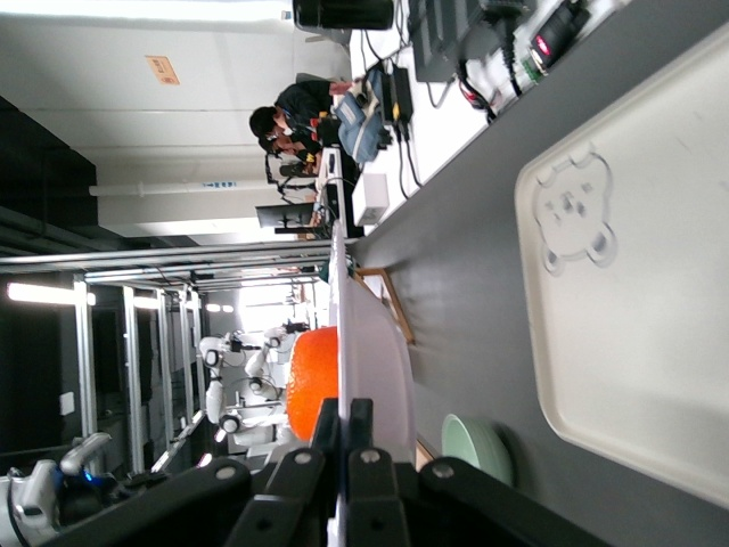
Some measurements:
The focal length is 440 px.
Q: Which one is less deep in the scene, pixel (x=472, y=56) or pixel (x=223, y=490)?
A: Pixel (x=223, y=490)
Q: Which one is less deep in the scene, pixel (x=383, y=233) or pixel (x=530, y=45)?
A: Pixel (x=530, y=45)
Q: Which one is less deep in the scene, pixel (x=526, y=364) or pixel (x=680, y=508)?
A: Pixel (x=680, y=508)
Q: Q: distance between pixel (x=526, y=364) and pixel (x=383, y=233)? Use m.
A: 0.744 m
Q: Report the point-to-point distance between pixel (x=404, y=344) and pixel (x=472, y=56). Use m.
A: 0.481 m
